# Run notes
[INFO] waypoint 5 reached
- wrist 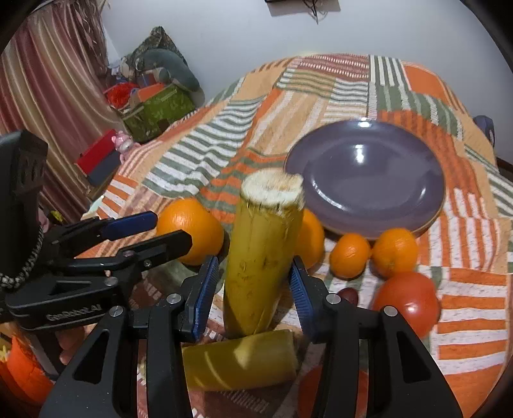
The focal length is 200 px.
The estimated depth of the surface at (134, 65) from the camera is 1036 millimeters.
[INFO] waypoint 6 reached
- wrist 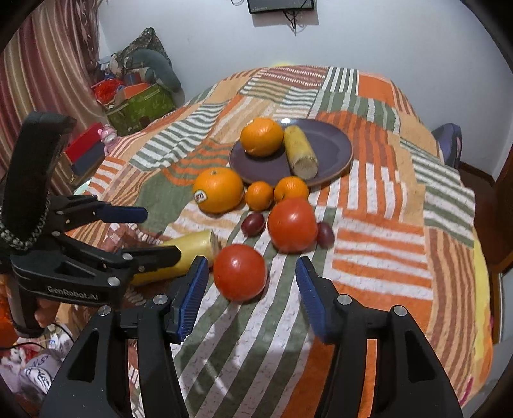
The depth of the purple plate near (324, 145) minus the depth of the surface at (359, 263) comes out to 126 millimeters.
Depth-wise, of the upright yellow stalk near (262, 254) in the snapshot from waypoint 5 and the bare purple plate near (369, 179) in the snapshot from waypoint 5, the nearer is the upright yellow stalk.
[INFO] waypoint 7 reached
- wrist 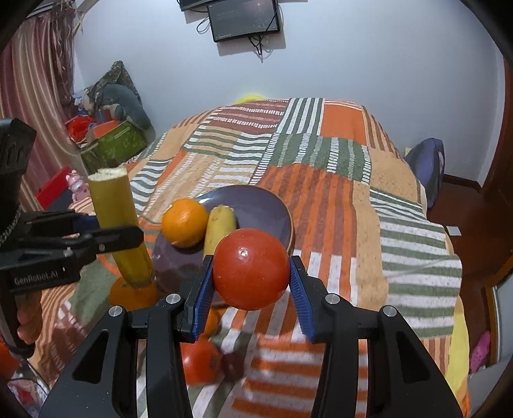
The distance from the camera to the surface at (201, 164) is 399 millimeters.
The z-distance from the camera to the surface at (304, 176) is 328 millimeters.
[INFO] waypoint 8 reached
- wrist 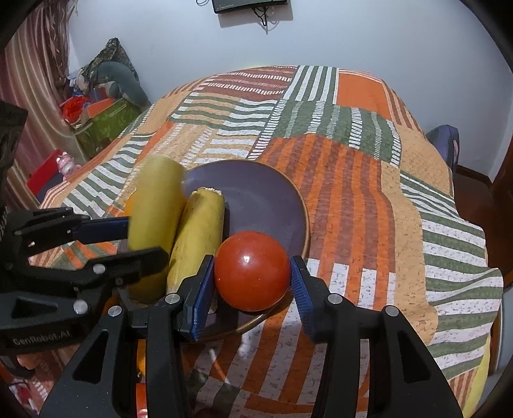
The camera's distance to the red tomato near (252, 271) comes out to 95 millimeters.
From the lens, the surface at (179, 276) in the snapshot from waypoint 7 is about 228 millimeters away.
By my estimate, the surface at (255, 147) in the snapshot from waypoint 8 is 273 millimeters from the camera.
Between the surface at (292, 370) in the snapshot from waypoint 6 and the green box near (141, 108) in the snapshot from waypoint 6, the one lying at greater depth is the green box near (141, 108) in the snapshot from waypoint 6.
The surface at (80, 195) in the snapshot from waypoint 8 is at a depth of 264 millimeters.
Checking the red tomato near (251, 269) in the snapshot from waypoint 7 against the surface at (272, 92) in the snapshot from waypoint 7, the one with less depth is the red tomato near (251, 269) in the snapshot from waypoint 7.
